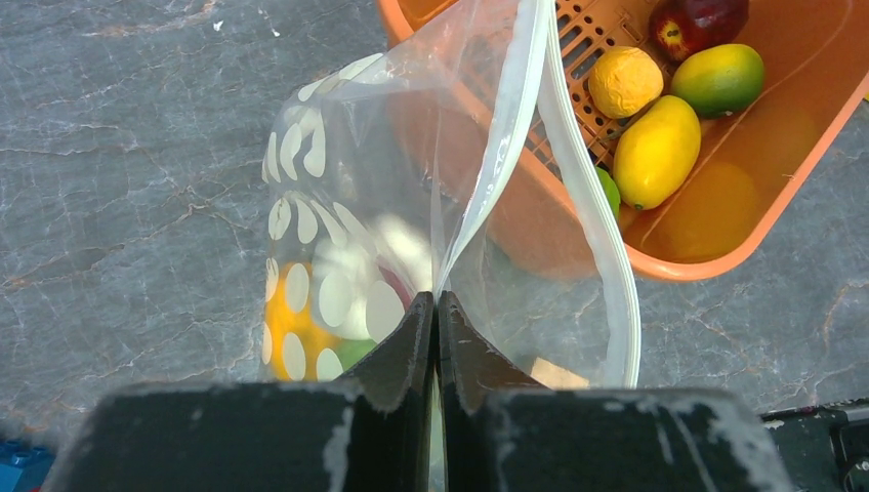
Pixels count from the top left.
Q: Does the blue building block at (26, 461) lie closer than 20 centimetres to the tips of the claw?
Options: No | Yes
A: No
Q: How far forward until the jaws are level with the orange basket at (692, 238)?
Options: 10.9 centimetres | 17.0 centimetres | 7.0 centimetres
A: 10.9 centimetres
Q: can u tell if the orange basket at (692, 238) is left or right of gripper
Options: right | left
A: right
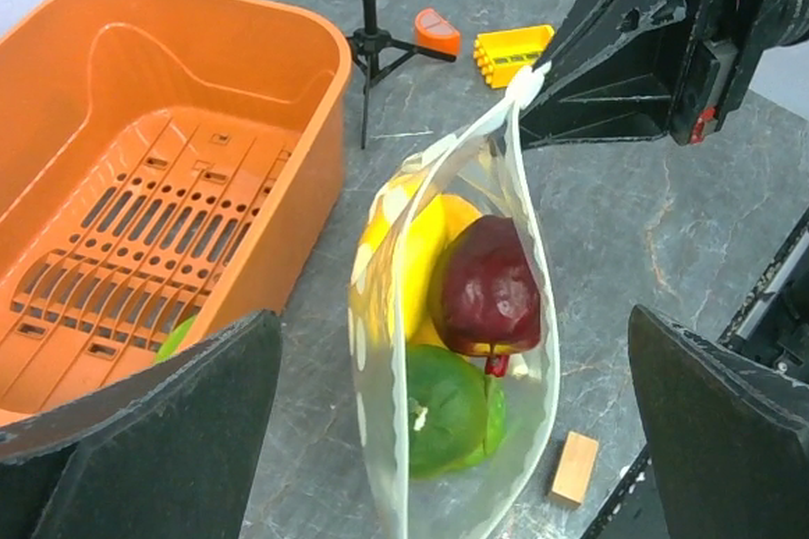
Q: Does the bag at (469, 156) lie closer than 30 centimetres to the tips of the claw?
Options: Yes | No
A: Yes
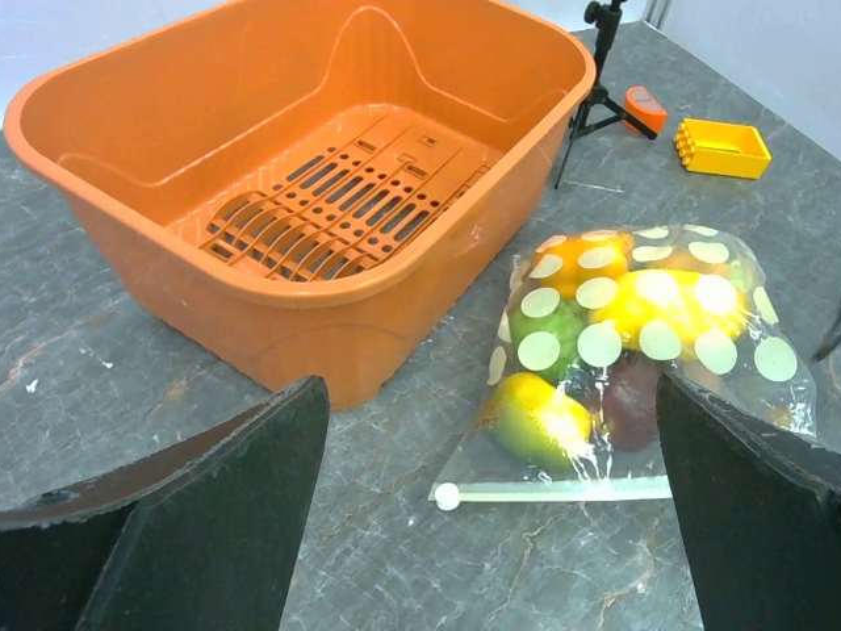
Q: Does the bag at (637, 305) lie closer than 12 centimetres to the tips of the claw?
Options: Yes | No
A: No
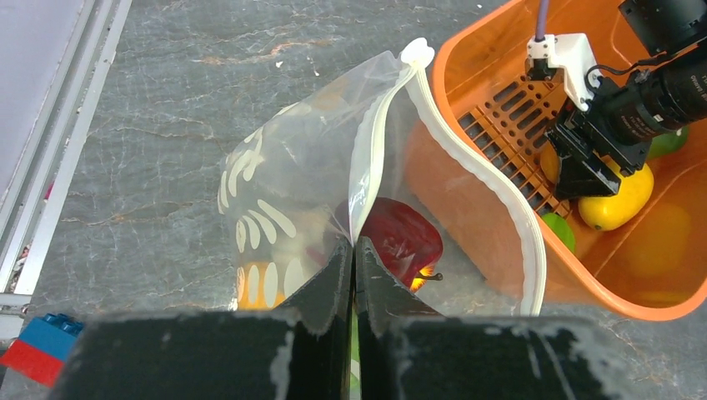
Q: Does the green fruit at (669, 147) lie closer than 33 centimetres to the tips of the claw?
Options: Yes | No
A: No
